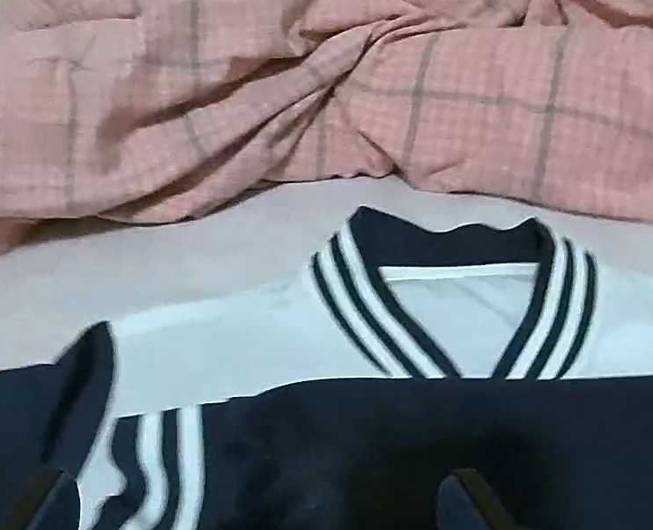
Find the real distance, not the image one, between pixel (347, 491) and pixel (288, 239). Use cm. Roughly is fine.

around 22 centimeters

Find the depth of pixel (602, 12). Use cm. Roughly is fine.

around 42 centimeters

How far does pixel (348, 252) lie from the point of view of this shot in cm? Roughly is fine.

around 33 centimeters

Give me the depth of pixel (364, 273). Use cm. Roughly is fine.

around 33 centimeters

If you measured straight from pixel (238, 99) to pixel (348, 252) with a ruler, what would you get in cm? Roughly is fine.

around 19 centimeters

